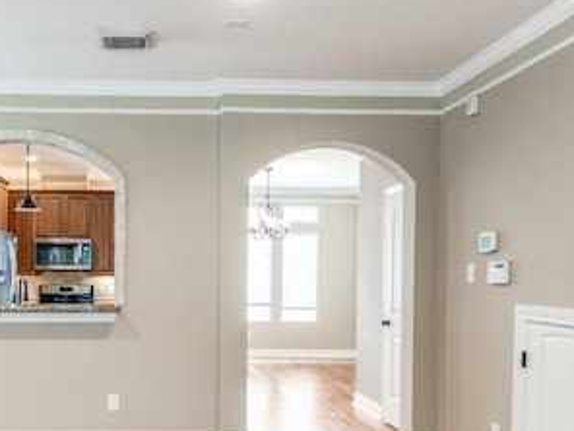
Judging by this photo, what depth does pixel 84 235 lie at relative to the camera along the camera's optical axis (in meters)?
7.63

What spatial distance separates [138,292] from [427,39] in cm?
247

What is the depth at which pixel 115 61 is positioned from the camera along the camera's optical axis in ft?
12.1

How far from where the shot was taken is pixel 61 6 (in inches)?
114

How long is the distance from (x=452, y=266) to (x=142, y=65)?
99.7 inches

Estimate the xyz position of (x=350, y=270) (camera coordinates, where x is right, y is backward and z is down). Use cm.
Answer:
(91, -936, 88)

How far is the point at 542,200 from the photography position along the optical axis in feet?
11.4

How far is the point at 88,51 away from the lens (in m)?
3.50

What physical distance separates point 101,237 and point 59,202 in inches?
29.7

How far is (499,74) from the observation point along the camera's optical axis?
153 inches

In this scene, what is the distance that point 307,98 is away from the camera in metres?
4.35

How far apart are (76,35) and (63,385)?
240 cm

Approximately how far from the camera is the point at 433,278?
4474 millimetres

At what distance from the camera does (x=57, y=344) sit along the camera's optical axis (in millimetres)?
3955

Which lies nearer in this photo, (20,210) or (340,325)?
(20,210)

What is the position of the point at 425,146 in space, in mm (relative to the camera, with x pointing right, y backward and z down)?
(959, -4548, -486)

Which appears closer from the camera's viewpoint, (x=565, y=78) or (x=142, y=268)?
(x=565, y=78)

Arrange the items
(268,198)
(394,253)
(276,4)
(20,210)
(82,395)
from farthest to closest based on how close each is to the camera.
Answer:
1. (268,198)
2. (20,210)
3. (394,253)
4. (82,395)
5. (276,4)

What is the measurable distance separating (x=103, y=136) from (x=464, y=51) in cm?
243

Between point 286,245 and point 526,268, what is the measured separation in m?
5.86

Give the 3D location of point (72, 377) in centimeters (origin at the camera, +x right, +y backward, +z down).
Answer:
(-155, -396, 118)

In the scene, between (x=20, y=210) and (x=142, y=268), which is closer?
(x=142, y=268)

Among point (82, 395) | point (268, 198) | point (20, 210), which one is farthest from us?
point (268, 198)
